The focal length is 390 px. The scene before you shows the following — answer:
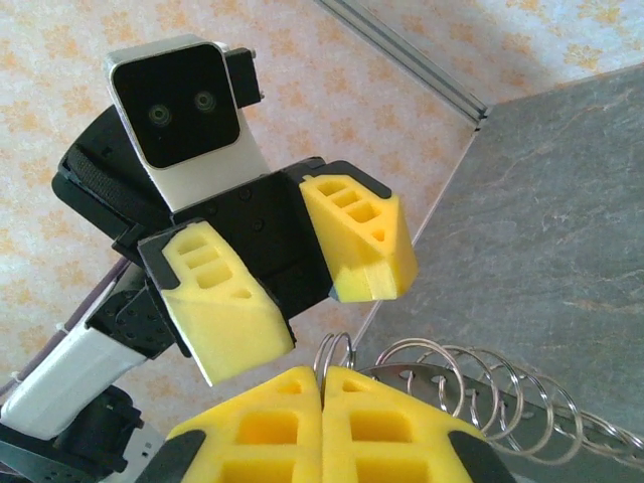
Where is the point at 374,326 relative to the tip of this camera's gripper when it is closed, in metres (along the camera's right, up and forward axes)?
(0.092, -0.132, 0.652)

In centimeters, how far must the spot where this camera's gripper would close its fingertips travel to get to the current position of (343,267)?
6.7

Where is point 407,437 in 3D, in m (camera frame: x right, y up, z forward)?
(0.014, -0.035, 0.070)

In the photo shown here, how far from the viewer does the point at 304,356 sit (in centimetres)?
85.9

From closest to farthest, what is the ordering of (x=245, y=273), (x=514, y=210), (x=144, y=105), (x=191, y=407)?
1. (x=245, y=273)
2. (x=144, y=105)
3. (x=514, y=210)
4. (x=191, y=407)

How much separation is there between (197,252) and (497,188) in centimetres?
59.5

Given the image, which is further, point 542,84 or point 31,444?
point 542,84

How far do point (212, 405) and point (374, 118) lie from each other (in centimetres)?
67.4

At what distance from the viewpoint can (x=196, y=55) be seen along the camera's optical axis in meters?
0.148

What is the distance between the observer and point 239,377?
82.2 centimetres

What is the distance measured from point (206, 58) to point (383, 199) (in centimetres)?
8.7

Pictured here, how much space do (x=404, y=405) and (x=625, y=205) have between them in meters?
0.468

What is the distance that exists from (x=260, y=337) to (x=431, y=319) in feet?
1.774

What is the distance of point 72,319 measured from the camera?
11.84 inches

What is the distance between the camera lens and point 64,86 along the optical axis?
66.4cm

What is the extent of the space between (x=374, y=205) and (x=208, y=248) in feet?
0.196

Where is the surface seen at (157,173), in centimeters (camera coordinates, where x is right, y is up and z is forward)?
(-6.9, 2.7, 16.1)

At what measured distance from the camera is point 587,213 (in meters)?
0.455

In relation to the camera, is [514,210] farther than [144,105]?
Yes

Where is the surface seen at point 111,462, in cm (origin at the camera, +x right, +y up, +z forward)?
(-22.4, -23.3, 40.5)

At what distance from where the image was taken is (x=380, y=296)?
0.447 ft

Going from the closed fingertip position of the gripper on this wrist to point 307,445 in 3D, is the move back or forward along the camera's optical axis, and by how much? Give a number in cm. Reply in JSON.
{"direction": "back", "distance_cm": 3.3}

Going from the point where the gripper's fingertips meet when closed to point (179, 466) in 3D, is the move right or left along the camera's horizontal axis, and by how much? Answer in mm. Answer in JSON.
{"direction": "left", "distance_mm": 21}

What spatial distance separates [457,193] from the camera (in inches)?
28.53

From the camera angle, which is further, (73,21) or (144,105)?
(73,21)

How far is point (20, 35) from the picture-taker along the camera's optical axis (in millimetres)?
638

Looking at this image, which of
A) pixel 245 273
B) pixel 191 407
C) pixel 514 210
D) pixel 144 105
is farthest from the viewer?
pixel 191 407
